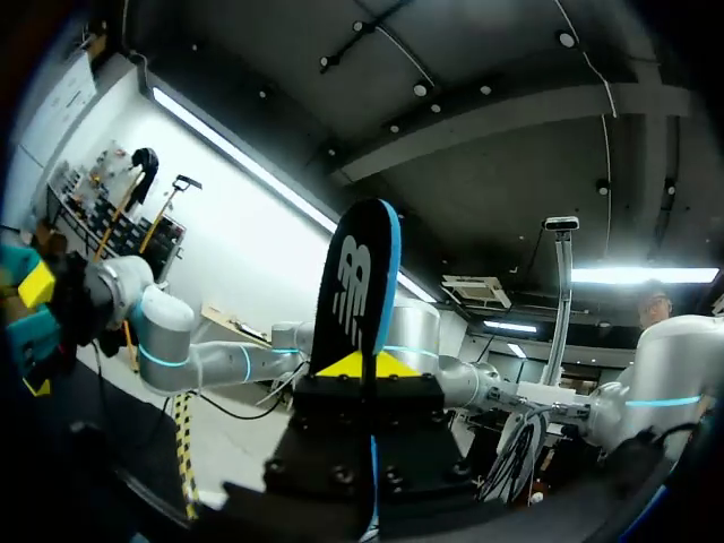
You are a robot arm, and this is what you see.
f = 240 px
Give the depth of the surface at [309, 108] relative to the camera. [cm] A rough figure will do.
241
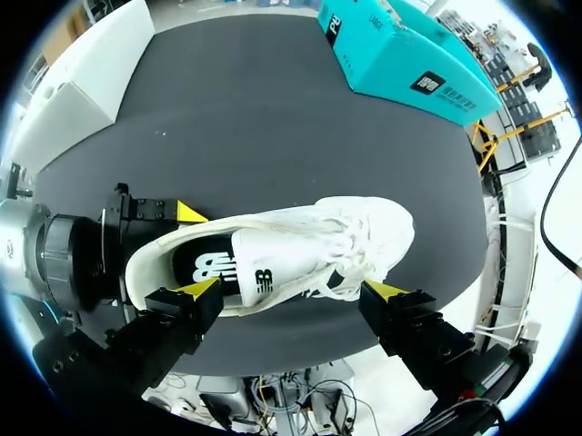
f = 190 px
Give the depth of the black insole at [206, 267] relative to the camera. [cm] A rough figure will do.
17
